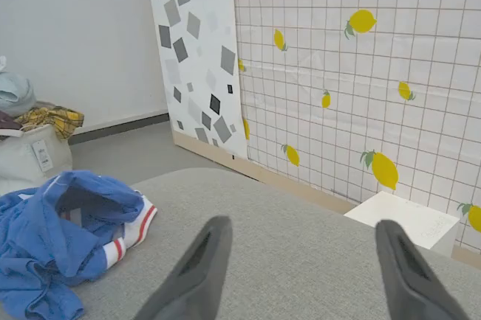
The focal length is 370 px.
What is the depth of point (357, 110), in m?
0.978
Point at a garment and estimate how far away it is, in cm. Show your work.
Position in the image: (52, 234)
Edge pixels: (0, 300), (101, 176)
Size in the image = √((101 − 0)² + (300 − 176)²) = 160 px
Real size ≈ 14.0 cm
Depth = focal length × real size ÷ size in the image = 370 × 14.0 ÷ 160 = 32.4 cm
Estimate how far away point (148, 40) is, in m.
1.921
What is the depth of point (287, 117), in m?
1.171
